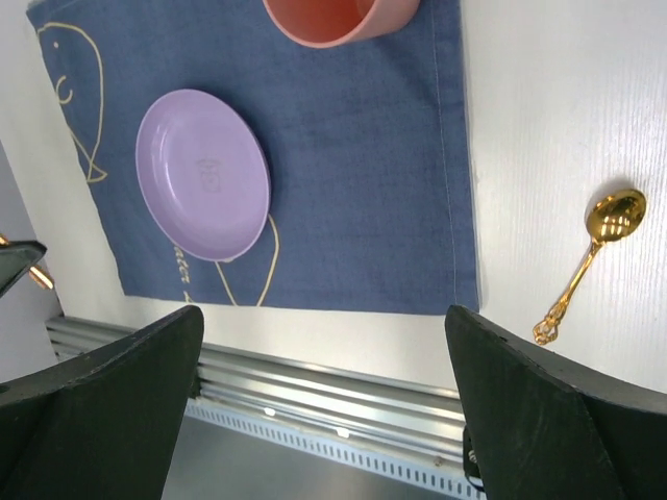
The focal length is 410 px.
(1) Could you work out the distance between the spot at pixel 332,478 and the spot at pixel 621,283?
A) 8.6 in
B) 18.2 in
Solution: B
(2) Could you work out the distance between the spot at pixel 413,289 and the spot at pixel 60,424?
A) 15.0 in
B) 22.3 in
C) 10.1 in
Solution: A
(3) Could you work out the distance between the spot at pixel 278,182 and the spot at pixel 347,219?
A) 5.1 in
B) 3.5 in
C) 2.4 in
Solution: B
